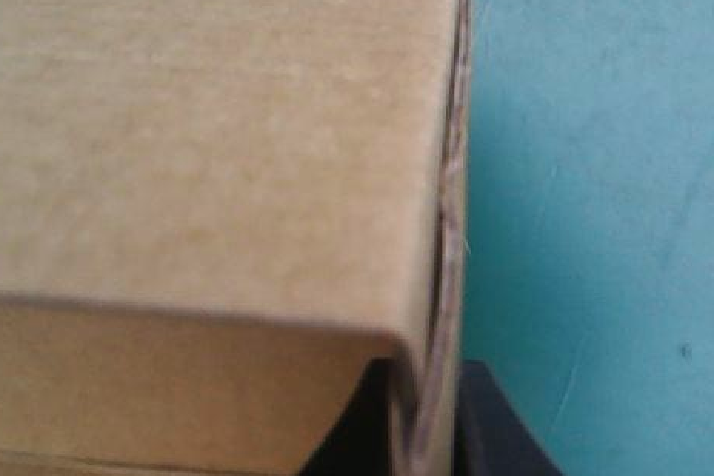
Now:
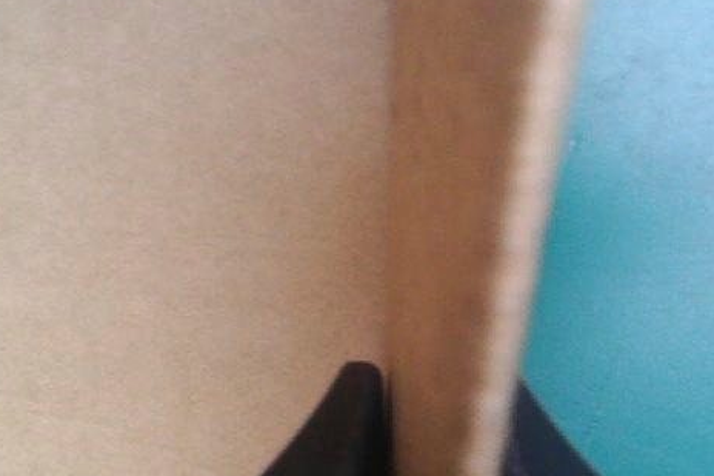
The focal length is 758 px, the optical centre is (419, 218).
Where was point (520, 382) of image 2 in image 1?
on the gripper
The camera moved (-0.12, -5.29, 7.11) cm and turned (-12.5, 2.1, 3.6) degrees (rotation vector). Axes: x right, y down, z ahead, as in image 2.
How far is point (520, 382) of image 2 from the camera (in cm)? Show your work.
In image 1: it moves with the camera, so can't triangulate
Depth ≈ 11.1 cm
